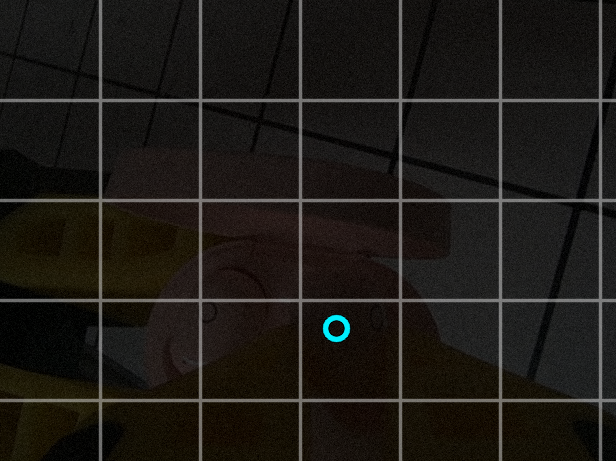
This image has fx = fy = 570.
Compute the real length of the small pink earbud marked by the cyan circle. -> 1.9 cm, roughly.
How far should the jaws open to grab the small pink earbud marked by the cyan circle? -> About 1.4 cm, judging by the image.
